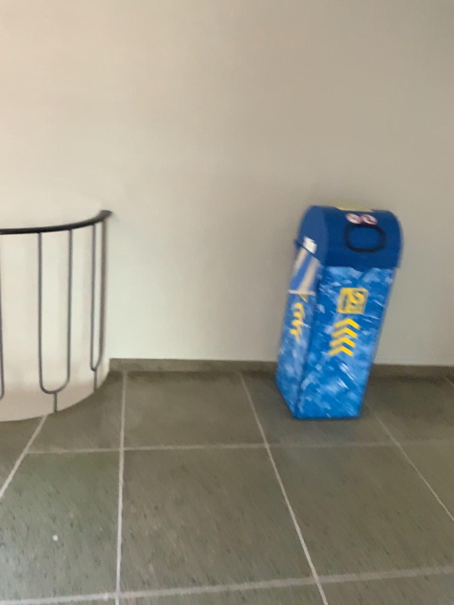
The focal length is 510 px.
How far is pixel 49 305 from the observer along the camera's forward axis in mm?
2709

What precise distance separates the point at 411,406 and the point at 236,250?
4.41 feet

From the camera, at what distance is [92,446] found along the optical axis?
7.41 feet

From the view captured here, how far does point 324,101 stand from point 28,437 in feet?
7.03

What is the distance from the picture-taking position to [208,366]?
2.98 m

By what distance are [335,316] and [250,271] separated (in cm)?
59

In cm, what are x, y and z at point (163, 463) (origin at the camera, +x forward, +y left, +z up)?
(221, 28, -73)

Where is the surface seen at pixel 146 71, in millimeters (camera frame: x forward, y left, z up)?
(2359, 370, 1048)

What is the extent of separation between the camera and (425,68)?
8.43 ft

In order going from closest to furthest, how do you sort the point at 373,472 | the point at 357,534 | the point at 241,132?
the point at 357,534 → the point at 373,472 → the point at 241,132

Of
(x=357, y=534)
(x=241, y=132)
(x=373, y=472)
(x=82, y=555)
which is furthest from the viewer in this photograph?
(x=241, y=132)

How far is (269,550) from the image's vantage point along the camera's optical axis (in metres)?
1.84

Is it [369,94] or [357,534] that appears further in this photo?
[369,94]

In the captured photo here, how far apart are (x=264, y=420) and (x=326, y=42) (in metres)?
1.90

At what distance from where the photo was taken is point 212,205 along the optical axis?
2.65 meters

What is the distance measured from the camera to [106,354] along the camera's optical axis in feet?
9.34

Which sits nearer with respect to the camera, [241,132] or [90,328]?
[241,132]

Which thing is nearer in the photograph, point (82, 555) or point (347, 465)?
point (82, 555)

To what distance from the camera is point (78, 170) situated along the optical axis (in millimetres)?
2477

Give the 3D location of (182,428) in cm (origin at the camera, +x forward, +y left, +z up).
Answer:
(247, 21, -64)

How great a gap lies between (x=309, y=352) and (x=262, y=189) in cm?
88

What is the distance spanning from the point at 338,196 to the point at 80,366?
172cm

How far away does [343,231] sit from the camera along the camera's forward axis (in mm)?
2344
